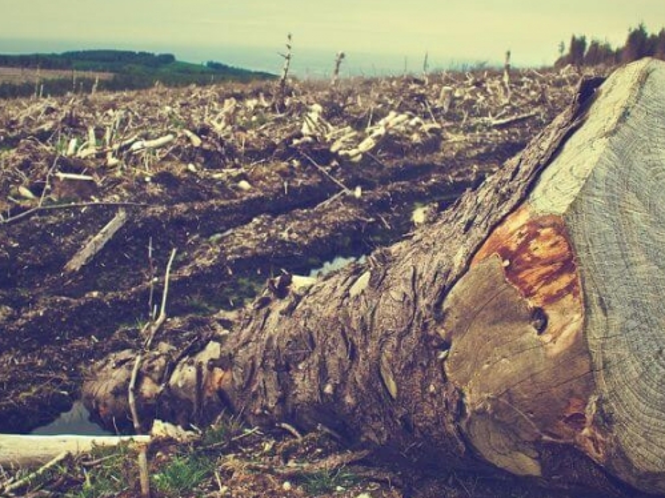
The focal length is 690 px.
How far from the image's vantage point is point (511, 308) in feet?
10.5

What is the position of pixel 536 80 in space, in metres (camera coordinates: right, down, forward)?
(1.91, -1.59, 6.48)

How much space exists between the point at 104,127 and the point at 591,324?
4.94m

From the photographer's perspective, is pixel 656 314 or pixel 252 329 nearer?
pixel 656 314

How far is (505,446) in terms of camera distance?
3.45 m

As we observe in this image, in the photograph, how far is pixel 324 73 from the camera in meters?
7.17

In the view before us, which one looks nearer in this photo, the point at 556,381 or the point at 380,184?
the point at 556,381

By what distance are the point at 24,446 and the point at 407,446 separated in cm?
214

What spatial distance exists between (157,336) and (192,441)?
88 cm

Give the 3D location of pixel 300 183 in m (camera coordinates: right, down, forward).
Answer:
(-0.27, -0.56, 5.80)

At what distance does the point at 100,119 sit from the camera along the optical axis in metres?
6.61

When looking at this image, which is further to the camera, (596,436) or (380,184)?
(380,184)

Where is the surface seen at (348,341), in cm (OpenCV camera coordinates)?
(9, 52, 396)

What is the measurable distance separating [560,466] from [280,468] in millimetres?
1486

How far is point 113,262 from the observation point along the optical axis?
502 centimetres

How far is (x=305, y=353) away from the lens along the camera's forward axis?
4.09 meters

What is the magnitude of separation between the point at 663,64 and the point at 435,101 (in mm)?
3277

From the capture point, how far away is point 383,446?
397 cm

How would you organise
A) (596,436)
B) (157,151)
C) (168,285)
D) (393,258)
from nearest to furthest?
1. (596,436)
2. (393,258)
3. (168,285)
4. (157,151)

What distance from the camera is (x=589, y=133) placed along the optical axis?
10.8 feet

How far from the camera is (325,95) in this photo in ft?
23.9

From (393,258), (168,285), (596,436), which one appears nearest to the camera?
(596,436)

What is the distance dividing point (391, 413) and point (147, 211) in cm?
257
